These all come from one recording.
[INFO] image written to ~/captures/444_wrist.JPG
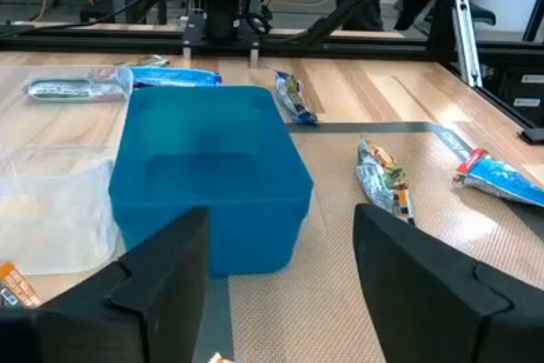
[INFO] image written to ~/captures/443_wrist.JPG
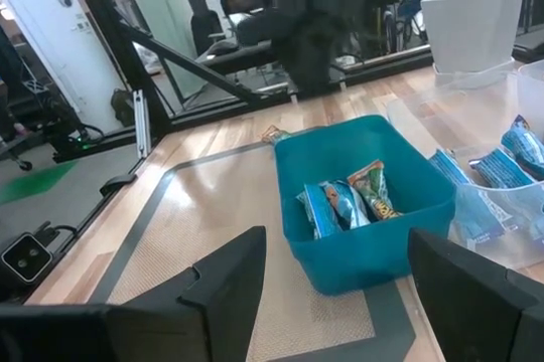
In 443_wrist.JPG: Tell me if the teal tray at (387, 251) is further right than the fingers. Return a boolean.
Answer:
True
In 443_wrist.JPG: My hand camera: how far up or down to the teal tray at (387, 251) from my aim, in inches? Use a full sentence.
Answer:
In the gripper frame, the vertical correction needed to align with the teal tray at (387, 251) is 2.9 in down.
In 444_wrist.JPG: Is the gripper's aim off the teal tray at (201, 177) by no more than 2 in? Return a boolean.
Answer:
False
